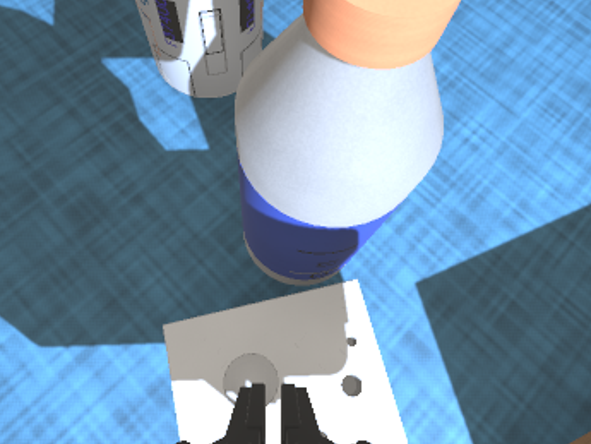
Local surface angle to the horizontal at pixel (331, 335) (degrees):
0
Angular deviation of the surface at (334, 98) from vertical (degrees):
29
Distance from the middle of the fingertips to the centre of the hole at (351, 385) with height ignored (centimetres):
3.6
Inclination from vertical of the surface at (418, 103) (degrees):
30
